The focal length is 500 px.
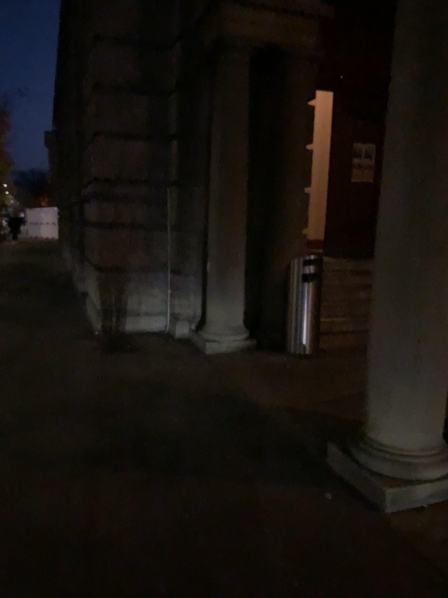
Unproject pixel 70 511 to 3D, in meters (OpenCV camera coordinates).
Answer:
(-0.74, 1.05, 2.40)

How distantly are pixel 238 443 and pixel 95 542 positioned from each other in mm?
1168

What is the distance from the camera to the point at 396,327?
255 centimetres

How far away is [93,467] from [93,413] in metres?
0.79

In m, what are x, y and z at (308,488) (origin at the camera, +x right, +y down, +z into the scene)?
(0.45, 1.04, 2.65)

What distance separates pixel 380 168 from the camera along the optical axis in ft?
8.44

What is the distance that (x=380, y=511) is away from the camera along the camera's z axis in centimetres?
244

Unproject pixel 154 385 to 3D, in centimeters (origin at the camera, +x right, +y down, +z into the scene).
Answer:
(-58, 78, 422)

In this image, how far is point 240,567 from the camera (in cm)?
205

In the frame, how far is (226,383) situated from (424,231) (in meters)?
2.39

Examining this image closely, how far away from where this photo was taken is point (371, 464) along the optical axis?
2631mm

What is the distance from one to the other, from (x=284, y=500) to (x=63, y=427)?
63.1 inches

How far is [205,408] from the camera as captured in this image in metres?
3.72

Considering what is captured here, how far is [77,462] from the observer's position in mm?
2875

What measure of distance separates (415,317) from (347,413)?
144cm

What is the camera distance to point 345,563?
208 cm

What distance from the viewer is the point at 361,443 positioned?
2.74 meters
